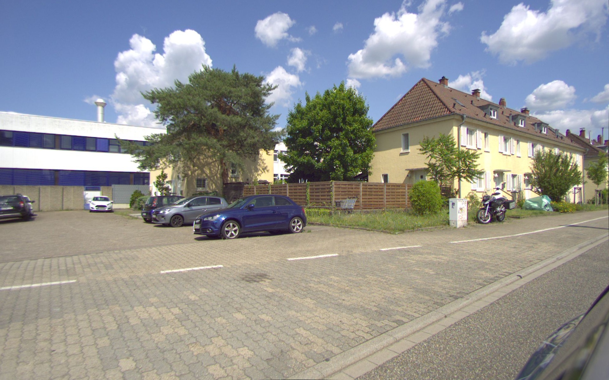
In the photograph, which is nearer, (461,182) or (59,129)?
(461,182)

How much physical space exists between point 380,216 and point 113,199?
31.6 meters

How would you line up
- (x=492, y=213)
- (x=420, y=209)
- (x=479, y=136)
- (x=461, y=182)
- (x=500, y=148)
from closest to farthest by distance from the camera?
(x=492, y=213)
(x=420, y=209)
(x=461, y=182)
(x=479, y=136)
(x=500, y=148)

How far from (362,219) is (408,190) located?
6367 mm

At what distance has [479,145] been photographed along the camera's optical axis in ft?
73.8

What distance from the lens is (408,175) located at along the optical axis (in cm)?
2385

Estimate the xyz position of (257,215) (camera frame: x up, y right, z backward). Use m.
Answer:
(-0.90, -1.38, -10.13)

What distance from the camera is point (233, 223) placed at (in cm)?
966

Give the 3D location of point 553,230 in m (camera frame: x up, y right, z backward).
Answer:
(-1.52, 9.11, -11.34)

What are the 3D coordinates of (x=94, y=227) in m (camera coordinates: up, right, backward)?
(-1.77, -9.24, -14.14)

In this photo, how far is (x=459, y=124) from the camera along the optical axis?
21035 millimetres

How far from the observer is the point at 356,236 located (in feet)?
31.4

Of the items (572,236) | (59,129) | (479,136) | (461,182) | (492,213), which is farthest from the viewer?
(59,129)

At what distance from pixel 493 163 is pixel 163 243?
2387 cm

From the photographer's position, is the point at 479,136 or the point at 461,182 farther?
the point at 479,136

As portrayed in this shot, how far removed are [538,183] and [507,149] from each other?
11.0 ft

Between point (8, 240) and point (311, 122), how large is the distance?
62.3 ft

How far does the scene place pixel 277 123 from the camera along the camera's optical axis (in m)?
23.4

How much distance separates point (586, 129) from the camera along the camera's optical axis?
158ft

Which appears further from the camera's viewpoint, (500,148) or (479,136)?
(500,148)

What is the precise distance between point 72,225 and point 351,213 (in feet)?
43.6

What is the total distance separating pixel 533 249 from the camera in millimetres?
7770

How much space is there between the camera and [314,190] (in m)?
16.2
